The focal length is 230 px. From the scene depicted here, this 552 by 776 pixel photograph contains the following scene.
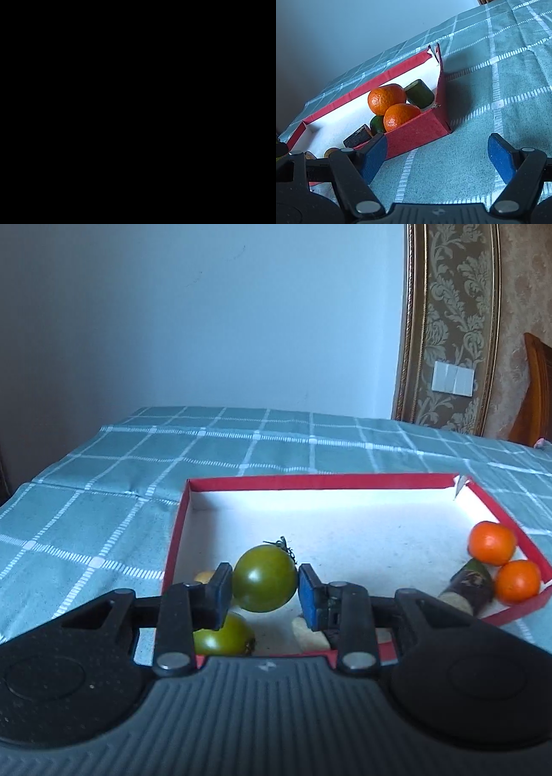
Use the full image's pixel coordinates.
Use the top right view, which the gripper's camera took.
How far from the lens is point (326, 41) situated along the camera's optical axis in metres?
0.939

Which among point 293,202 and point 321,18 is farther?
point 321,18

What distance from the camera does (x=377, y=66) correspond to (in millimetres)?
637

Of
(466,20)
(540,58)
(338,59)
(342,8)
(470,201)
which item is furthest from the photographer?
(338,59)

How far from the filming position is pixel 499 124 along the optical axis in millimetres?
196

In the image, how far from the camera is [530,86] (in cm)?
21.2

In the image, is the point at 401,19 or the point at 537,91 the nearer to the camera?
the point at 537,91

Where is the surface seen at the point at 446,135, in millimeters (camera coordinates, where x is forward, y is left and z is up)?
(230, -31, -24)

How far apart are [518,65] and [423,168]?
0.161 meters

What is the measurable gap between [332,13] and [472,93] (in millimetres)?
831

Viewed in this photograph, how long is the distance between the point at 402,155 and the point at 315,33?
88.2cm

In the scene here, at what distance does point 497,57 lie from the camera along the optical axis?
11.75 inches

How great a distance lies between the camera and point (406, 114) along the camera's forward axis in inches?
9.19

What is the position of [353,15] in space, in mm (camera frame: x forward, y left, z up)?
(883, 254, 385)

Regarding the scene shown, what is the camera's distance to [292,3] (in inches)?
33.78

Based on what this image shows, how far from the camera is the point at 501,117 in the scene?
0.665ft

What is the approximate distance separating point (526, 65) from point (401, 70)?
0.702ft
